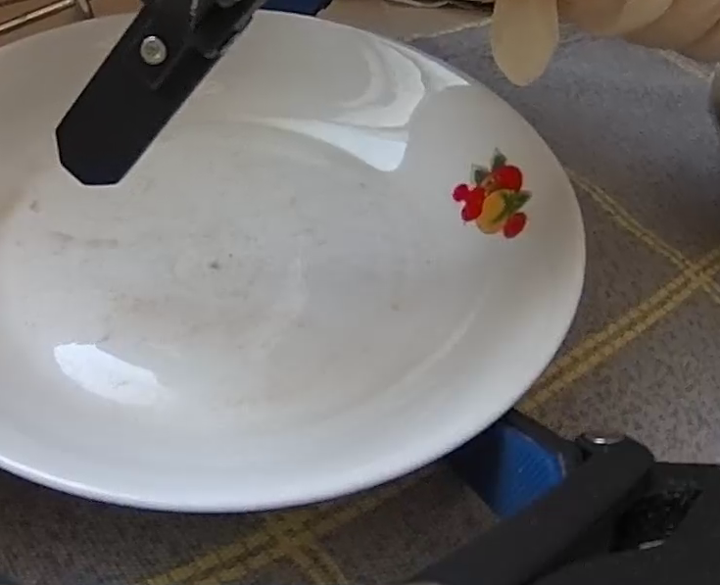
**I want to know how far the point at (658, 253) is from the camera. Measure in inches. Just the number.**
8.8

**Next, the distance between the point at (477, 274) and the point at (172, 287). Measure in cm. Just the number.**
7.5

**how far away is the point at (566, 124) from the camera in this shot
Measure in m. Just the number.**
0.272

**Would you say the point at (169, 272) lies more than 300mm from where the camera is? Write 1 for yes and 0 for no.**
0

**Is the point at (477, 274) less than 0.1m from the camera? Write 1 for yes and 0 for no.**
0

